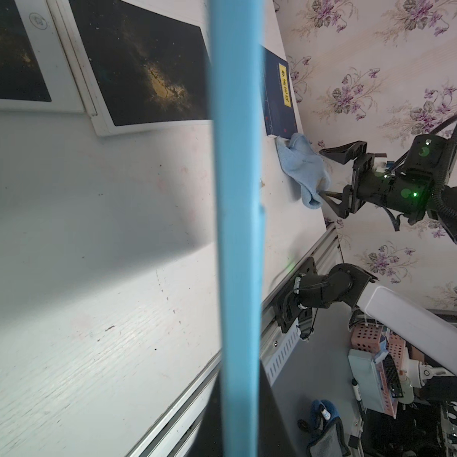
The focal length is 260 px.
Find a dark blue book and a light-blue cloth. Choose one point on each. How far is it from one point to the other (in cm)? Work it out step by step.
Dark blue book: pixel (281, 126), depth ≈ 58.8 cm
Light-blue cloth: pixel (301, 164), depth ≈ 60.1 cm
Offset in the image plane ≈ 9.3 cm
Depth offset = 60.1 − 58.8 = 1.3 cm
Distance = √(offset in the image plane² + depth offset²) = √(9.3² + 1.3²) = 9.4 cm
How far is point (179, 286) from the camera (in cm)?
33.2
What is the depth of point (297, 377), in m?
0.529
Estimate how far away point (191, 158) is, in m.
0.372
